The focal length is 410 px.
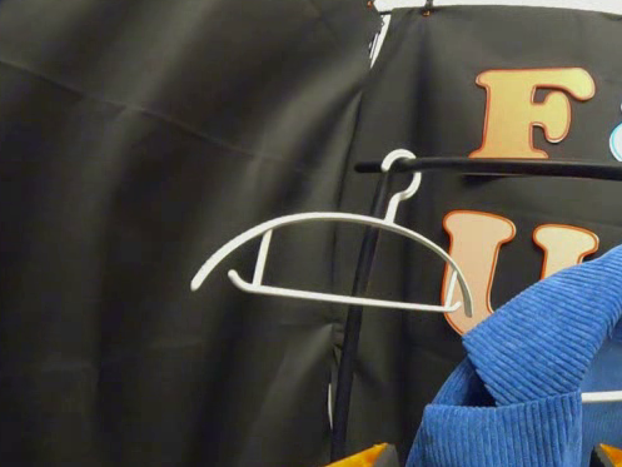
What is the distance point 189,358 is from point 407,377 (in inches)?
20.58

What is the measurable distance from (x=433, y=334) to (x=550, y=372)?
0.728 metres

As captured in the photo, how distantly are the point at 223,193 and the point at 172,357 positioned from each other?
12.50 inches

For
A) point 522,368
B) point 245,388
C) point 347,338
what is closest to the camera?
point 522,368

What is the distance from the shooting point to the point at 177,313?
24.89 inches

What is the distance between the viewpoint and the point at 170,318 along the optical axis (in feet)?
2.036

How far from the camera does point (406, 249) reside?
0.907 m

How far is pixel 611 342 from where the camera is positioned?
0.608ft

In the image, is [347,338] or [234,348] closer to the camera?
[347,338]

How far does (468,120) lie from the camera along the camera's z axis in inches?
32.41

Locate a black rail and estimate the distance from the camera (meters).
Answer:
[577, 168], 0.260 meters

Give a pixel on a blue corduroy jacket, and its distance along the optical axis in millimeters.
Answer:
(552, 352), 149 millimeters

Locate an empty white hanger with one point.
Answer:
[327, 233]

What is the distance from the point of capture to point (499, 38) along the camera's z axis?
843mm

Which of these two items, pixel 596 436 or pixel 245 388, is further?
pixel 245 388

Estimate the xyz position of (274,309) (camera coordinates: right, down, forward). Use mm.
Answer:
(-86, 180, 861)

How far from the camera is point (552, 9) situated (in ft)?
2.550

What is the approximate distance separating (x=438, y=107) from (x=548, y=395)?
875mm

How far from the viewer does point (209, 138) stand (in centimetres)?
65.2

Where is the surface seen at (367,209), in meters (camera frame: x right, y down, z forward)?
(0.132, -0.063, 0.942)
